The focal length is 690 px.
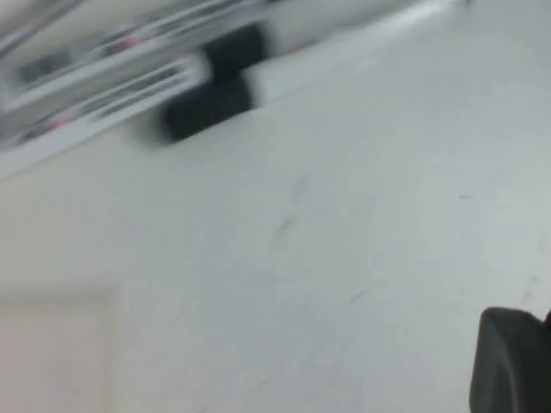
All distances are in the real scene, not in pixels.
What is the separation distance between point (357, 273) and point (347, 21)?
0.111m

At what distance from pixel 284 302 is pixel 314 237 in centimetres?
2.9

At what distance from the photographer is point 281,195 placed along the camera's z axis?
275 mm

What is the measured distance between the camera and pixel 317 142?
0.284 metres

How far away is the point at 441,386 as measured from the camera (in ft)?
0.884

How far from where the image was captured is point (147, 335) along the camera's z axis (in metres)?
0.252

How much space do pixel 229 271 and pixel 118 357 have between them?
0.051m

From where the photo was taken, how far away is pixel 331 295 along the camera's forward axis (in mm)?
269

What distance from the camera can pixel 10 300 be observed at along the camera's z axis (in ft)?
0.804

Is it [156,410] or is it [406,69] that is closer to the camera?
[156,410]

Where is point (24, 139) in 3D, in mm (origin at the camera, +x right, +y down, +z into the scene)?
(-91, -25, 253)

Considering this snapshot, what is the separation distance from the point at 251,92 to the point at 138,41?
47mm

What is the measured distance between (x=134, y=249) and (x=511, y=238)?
0.504 ft

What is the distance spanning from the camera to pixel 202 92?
10.72 inches

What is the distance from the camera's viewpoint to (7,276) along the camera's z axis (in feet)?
0.810

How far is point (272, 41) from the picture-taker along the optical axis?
0.949ft

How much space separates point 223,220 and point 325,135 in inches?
2.21

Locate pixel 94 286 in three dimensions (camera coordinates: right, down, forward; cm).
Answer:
(-6.6, 2.9, 25.2)

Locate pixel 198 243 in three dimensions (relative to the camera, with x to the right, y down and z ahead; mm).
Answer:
(-29, 14, 264)
